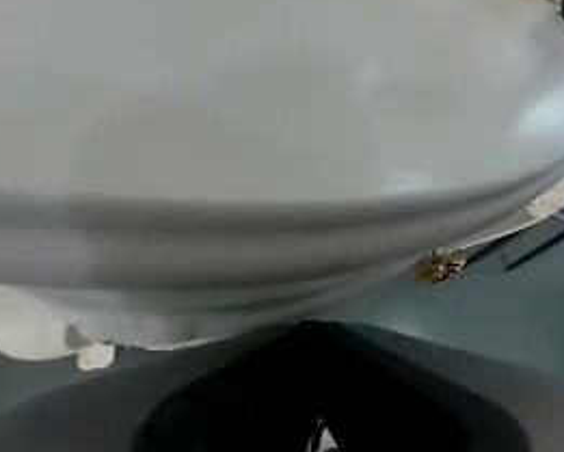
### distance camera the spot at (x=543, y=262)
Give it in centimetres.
115.1 cm from the camera.

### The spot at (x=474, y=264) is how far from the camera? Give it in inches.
It's roughly 42.8 in from the lens.

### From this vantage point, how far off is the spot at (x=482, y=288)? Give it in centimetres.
Estimated at 106.6 cm.

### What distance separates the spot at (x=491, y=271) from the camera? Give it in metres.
It's roughly 1.103 m from the lens.

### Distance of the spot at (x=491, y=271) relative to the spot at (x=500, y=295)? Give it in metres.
I'd say 0.096 m.

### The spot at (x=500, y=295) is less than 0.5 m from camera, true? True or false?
False.

